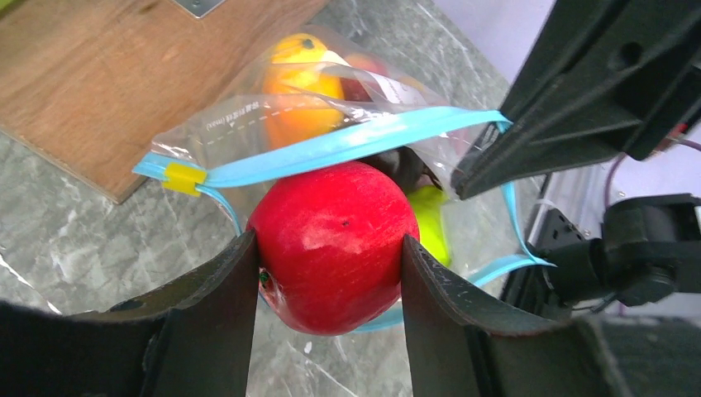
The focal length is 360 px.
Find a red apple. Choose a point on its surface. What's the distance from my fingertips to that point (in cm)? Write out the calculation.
Where the fingertips would meet: at (334, 242), depth ≈ 14.9 cm
Red apple: at (331, 221), depth ≈ 13.0 cm
Forward = object depth - fingertip depth = 13.0 - 14.9 = -1.9 cm
Right of the fingertips ≈ 0.0 cm
Down from the fingertips ≈ -1.0 cm
Straight-line distance = sqrt(forward^2 + right^2 + down^2) = sqrt((-1.9)^2 + 0.0^2 + (-1.0)^2) = 2.1 cm
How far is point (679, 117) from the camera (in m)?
0.142
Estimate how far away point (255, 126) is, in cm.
15.6
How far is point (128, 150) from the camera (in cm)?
24.8
